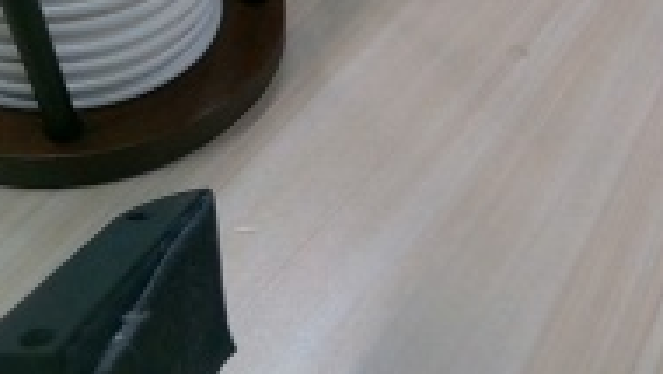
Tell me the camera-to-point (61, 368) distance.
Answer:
Approximately 0.065 metres.
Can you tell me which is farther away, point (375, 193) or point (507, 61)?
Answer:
Point (507, 61).
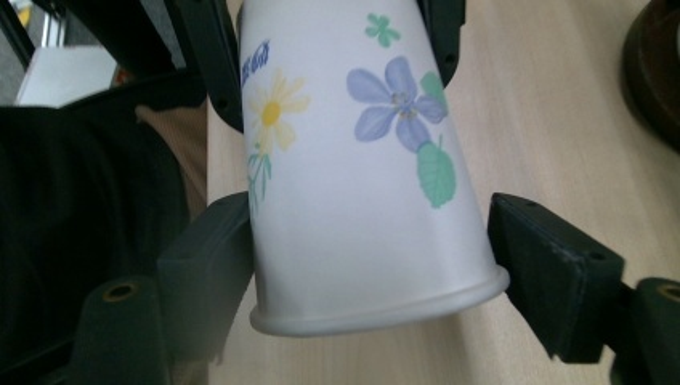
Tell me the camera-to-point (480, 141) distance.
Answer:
Approximately 0.157 metres.
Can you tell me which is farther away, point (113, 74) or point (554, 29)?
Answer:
Point (113, 74).
